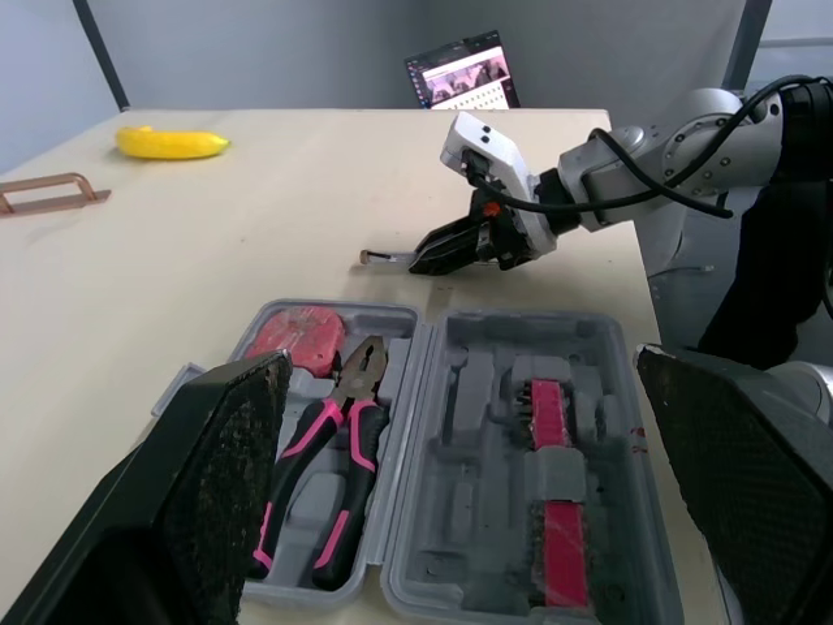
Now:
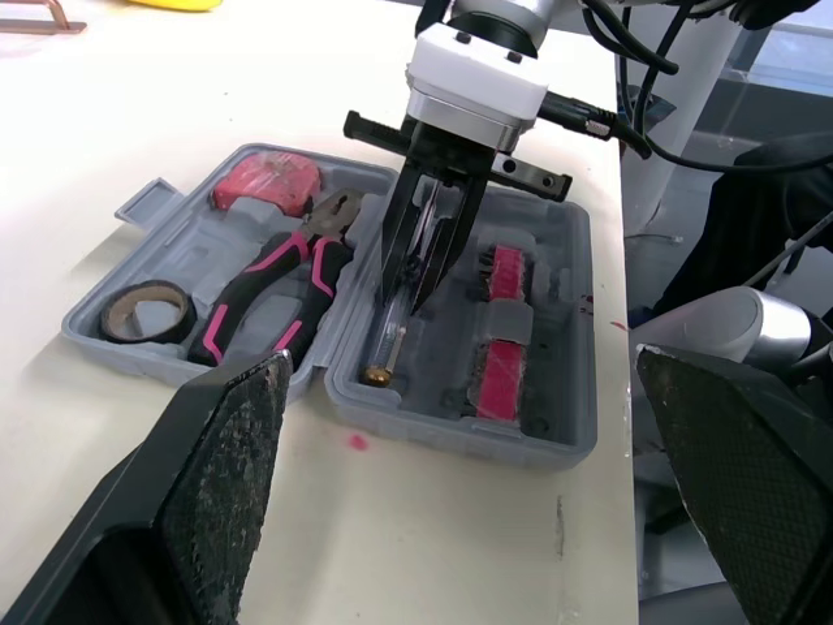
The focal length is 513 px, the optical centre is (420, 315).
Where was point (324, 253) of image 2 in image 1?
[360, 420]
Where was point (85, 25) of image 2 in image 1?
[109, 192]
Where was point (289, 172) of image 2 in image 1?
[313, 329]
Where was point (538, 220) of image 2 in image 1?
[568, 337]
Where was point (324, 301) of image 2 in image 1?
[367, 478]
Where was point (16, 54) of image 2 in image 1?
[52, 234]
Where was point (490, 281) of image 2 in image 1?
[532, 427]
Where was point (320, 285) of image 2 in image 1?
[361, 461]
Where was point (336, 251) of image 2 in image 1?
[372, 418]
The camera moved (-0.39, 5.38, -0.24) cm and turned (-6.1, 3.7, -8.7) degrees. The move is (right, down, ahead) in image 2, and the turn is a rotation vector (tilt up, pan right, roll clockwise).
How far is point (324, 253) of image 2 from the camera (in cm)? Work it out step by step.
Match in image 1: (360, 420)
Lens distortion: small
With the camera's turn undone = (360, 420) rotated by (6.1, -3.7, 8.7) degrees = (316, 352)
Parallax in y = 352 - 253 = 99 px
Pixels from centre = 352 - 315 = 37 px
Depth = (focal length * move down - pixels from centre * move ahead) / parallax = (513 * 5.38 - 37 * (-0.24)) / 99 = (2759.94 - (-8.88)) / 99 = 2768.82 / 99 = 28.0 cm
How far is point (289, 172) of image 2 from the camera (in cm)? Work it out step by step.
Match in image 1: (313, 329)
Lens distortion: small
With the camera's turn undone = (313, 329) rotated by (6.1, -3.7, 8.7) degrees = (281, 255)
Parallax in y = 255 - 172 = 83 px
Pixels from centre = 255 - 315 = -60 px
Depth = (focal length * move down - pixels from centre * move ahead) / parallax = (513 * 5.38 - (-60) * (-0.24)) / 83 = (2759.94 - 14.4) / 83 = 2745.54 / 83 = 33.1 cm
